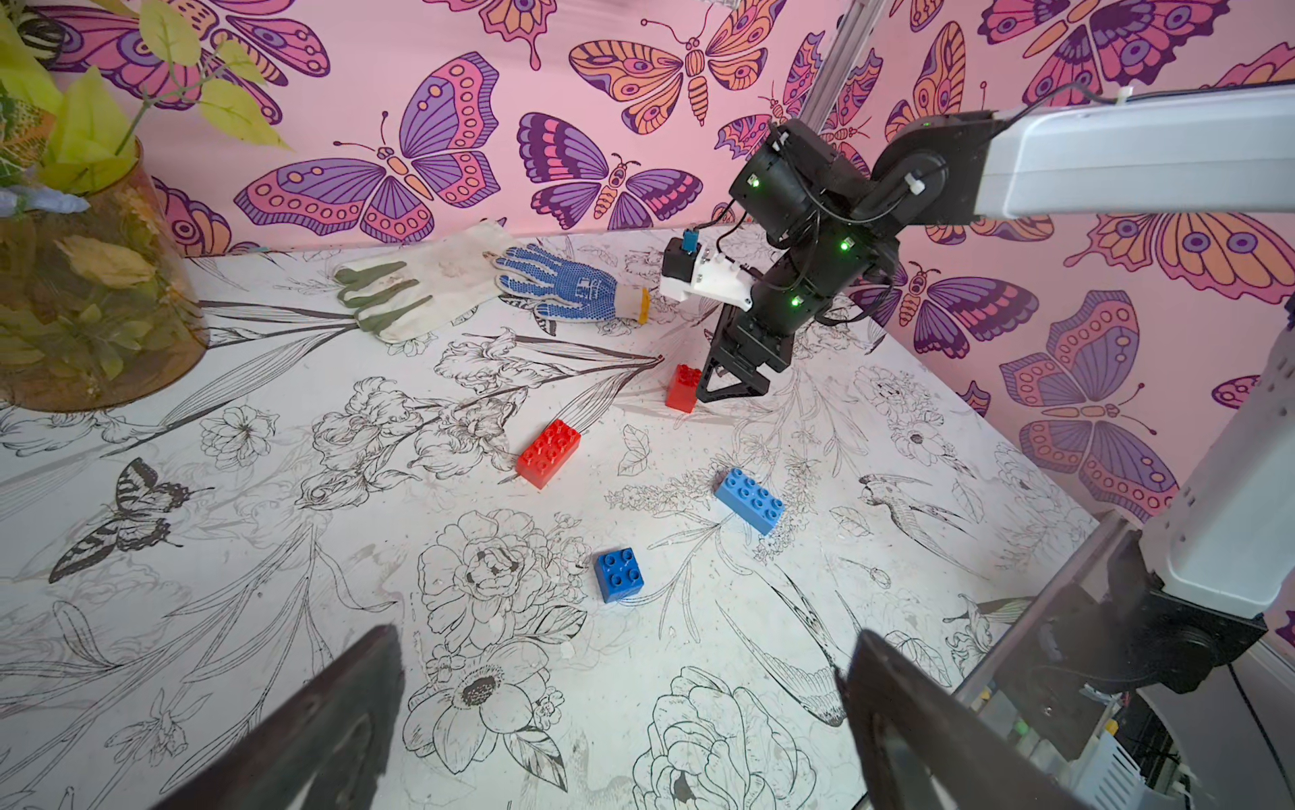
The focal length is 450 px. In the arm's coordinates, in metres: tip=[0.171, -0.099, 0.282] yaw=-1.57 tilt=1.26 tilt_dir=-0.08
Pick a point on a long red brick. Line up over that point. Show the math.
Long red brick: at (548, 453)
Spot straight below the gripper: (527, 804)
Offset right in the image ≈ -0.020 m (measured parallel to the ground, though from here the point appears right of the landing spot)
Offset up in the image ≈ 0.239 m
Image right, in the arm's axes = (cos(yaw), sin(yaw)) = (cos(-1.57), sin(-1.57)) = (0.001, -1.000)
Image up, in the arm's axes = (-sin(yaw), cos(yaw)) = (1.000, 0.001)
Move = offset right · image right + offset up · image up = -0.020 · (0.001, -1.000) + 0.239 · (1.000, 0.001) = (0.239, 0.020) m
New position = tip + move = (0.171, -0.099) + (0.239, 0.020) = (0.410, -0.079) m
Length of the move = √(0.239² + 0.020²) = 0.240 m
Lined up to begin with (within 0.02 m)? 0.240 ≥ 0.02, so no
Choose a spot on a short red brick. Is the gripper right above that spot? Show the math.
Short red brick: at (684, 387)
Spot straight below the gripper: (527, 804)
Offset right in the image ≈ 0.125 m
Offset up in the image ≈ 0.352 m
Image right, in the arm's axes = (cos(yaw), sin(yaw)) = (cos(-1.57), sin(-1.57)) = (0.001, -1.000)
Image up, in the arm's axes = (-sin(yaw), cos(yaw)) = (1.000, 0.001)
Move = offset right · image right + offset up · image up = 0.125 · (0.001, -1.000) + 0.352 · (1.000, 0.001) = (0.352, -0.125) m
New position = tip + move = (0.171, -0.099) + (0.352, -0.125) = (0.523, -0.224) m
Length of the move = √(0.352² + (-0.125)²) = 0.374 m
Lined up (within 0.02 m)? 0.374 ≥ 0.02, so no
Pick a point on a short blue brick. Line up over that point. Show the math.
Short blue brick: at (621, 576)
Spot straight below the gripper: (527, 804)
Offset right in the image ≈ 0.055 m
Offset up in the image ≈ 0.137 m
Image right, in the arm's axes = (cos(yaw), sin(yaw)) = (cos(-1.57), sin(-1.57)) = (0.001, -1.000)
Image up, in the arm's axes = (-sin(yaw), cos(yaw)) = (1.000, 0.001)
Move = offset right · image right + offset up · image up = 0.055 · (0.001, -1.000) + 0.137 · (1.000, 0.001) = (0.137, -0.055) m
New position = tip + move = (0.171, -0.099) + (0.137, -0.055) = (0.308, -0.154) m
Length of the move = √(0.137² + (-0.055)²) = 0.148 m
Lined up to begin with (within 0.02 m)? 0.148 ≥ 0.02, so no
